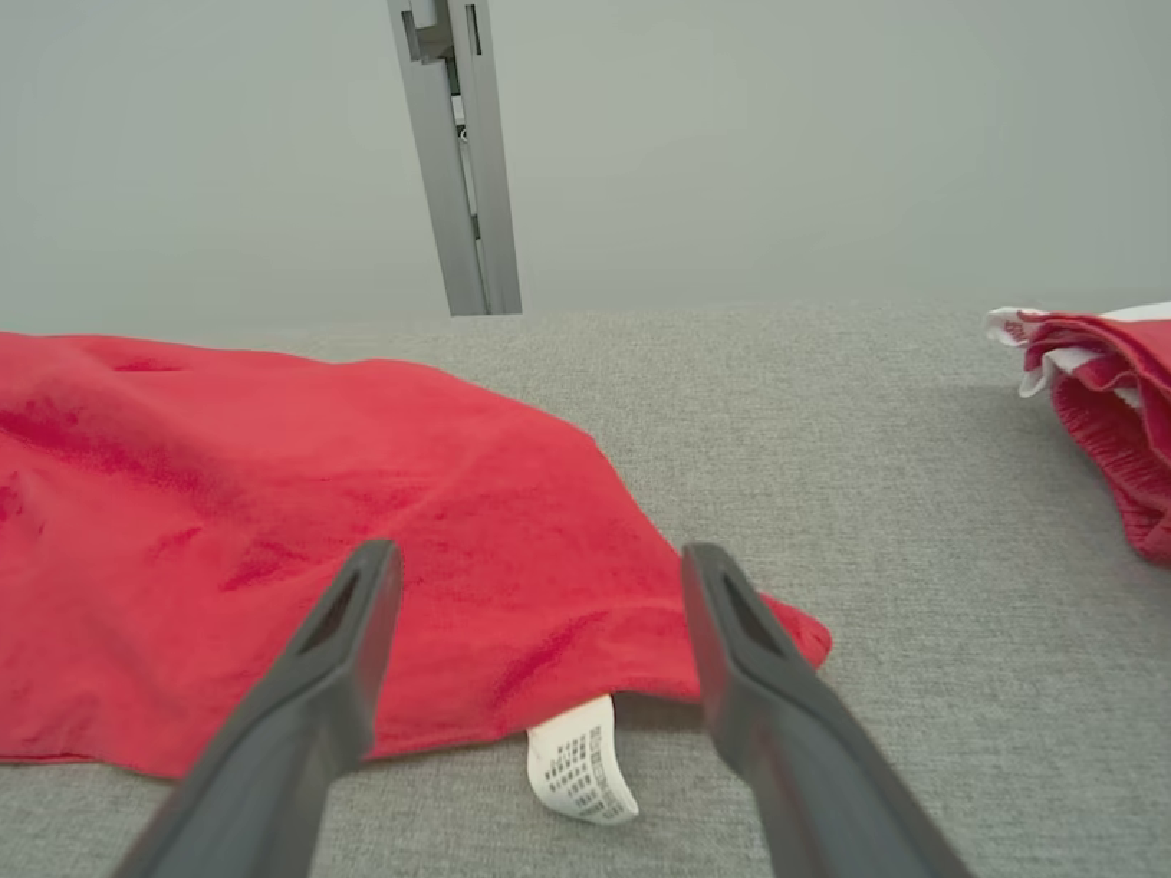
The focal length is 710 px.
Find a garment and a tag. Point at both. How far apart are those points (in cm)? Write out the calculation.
Garment: at (59, 529), depth ≈ 22.6 cm
Tag: at (576, 776), depth ≈ 15.7 cm
Difference in the image plane ≈ 16.8 cm
Depth difference = 22.6 - 15.7 = 6.9 cm
Total distance = √(difference in the image plane² + depth difference²) = √(16.8² + 6.9²) = 18.2 cm
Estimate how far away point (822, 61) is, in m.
0.551
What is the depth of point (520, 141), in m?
0.615
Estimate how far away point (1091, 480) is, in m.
0.232
